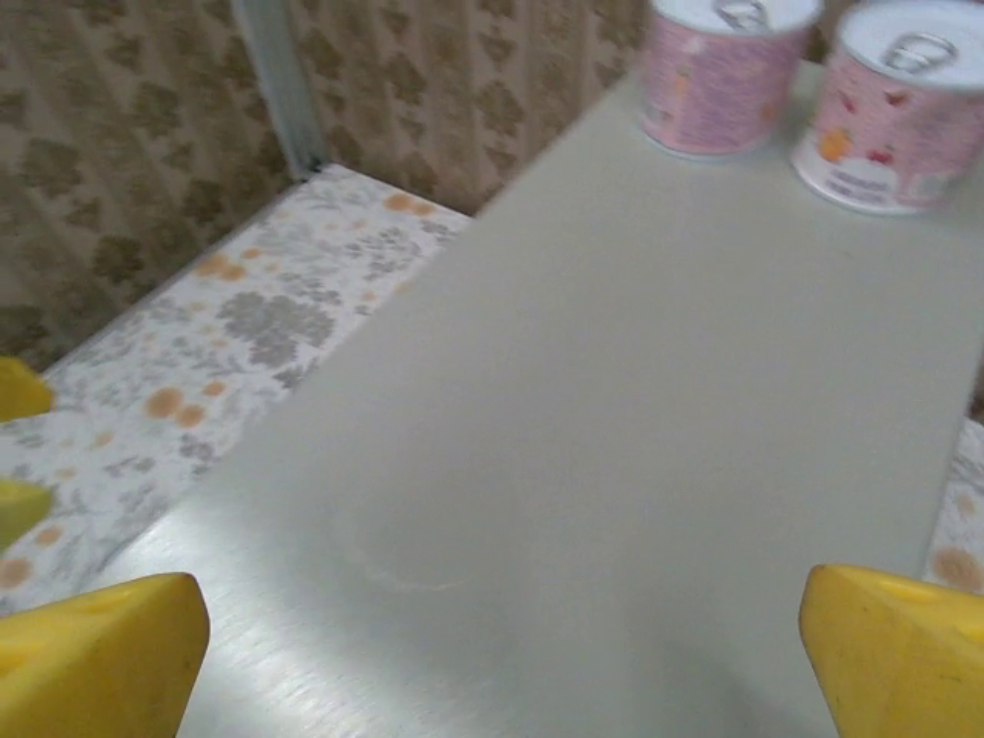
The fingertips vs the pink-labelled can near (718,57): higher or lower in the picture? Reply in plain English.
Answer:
The fingertips are lower in the picture.
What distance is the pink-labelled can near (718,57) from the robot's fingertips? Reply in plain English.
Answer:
25.9 centimetres away.
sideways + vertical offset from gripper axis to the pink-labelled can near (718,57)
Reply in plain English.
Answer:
It's 9.8 centimetres to the right and 8.5 centimetres up.
